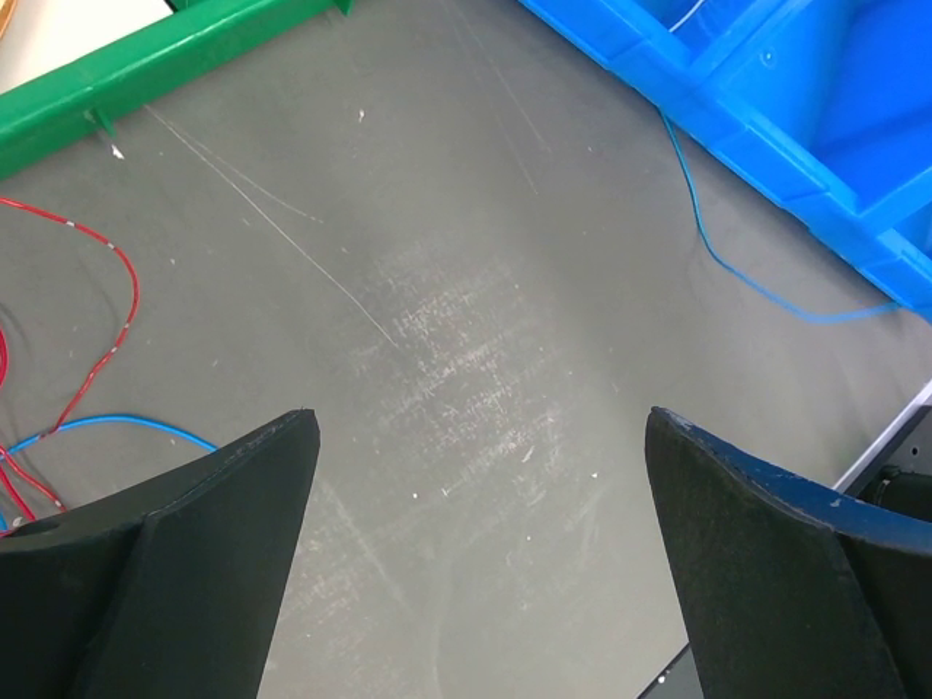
[request] How far must the end effector move forward until its tips are level with the blue bin at column 816, row 102? Use inches.
[reply] 13.3 inches.
[request] Quick one: is the blue bin at column 816, row 102 leftward of the tool tip? Answer yes or no.
[reply] No.
